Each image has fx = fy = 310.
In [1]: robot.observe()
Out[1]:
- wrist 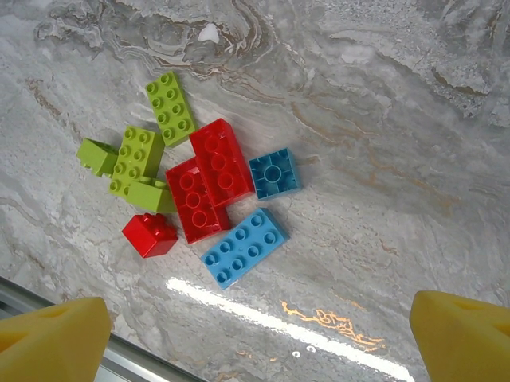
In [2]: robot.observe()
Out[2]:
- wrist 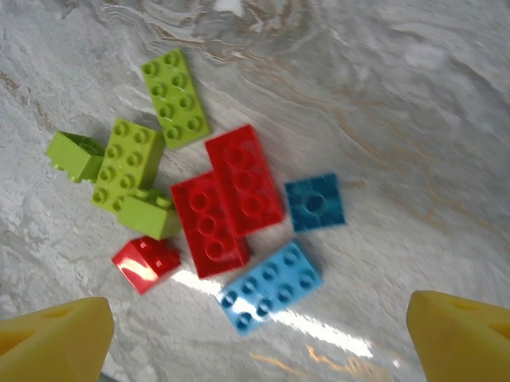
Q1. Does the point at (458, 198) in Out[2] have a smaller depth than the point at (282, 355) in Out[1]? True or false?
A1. True

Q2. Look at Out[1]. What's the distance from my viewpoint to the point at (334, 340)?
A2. 0.228 m

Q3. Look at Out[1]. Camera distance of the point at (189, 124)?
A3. 0.269 m

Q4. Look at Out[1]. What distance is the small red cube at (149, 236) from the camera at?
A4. 0.247 m

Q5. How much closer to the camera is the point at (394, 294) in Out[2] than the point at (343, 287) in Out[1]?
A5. 0.033 m

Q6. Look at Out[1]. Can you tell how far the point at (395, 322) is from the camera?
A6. 0.217 m

